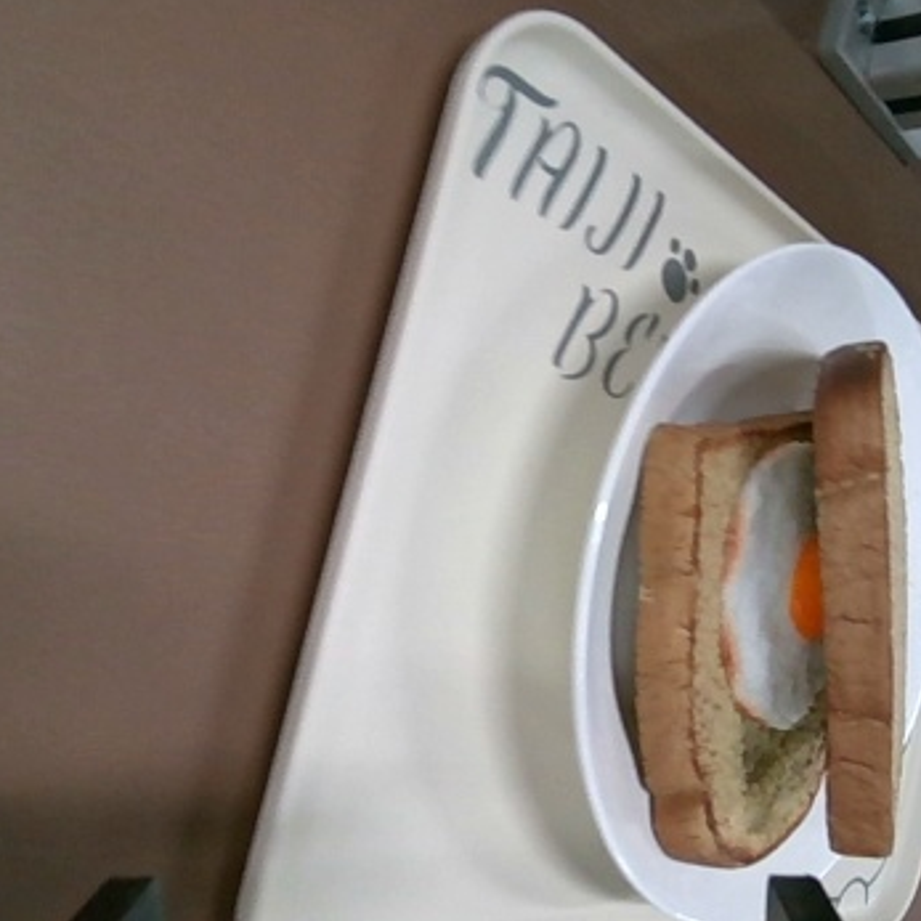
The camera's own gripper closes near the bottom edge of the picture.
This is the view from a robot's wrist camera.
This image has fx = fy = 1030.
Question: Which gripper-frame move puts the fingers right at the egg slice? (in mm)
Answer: right 83, up 22, forward 151

